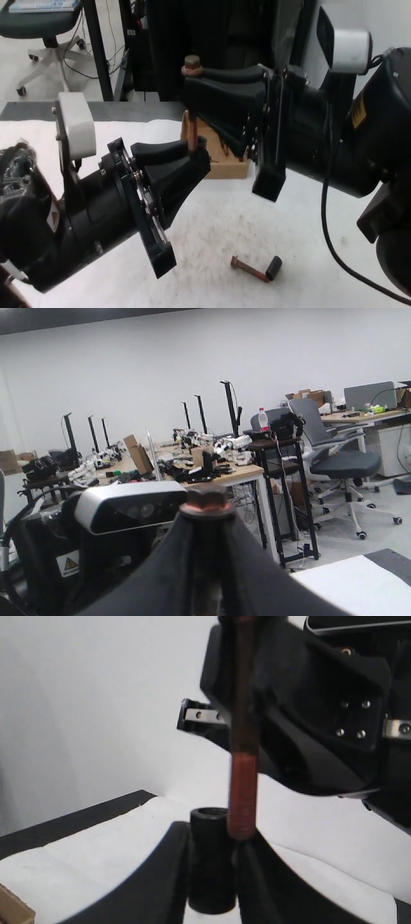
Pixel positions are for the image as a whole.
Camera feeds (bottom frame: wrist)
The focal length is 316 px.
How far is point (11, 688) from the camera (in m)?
1.054
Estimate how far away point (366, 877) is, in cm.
66.4
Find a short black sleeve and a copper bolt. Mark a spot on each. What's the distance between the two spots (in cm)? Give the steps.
Short black sleeve: pixel (211, 865), depth ≈ 10.3 cm
Copper bolt: pixel (243, 744), depth ≈ 9.3 cm
Difference in the image plane ≈ 4.0 cm
Depth difference = 10.3 - 9.3 = 1.0 cm
Distance = √(difference in the image plane² + depth difference²) = √(4.0² + 1.0²) = 4.1 cm
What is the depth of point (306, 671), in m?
0.106
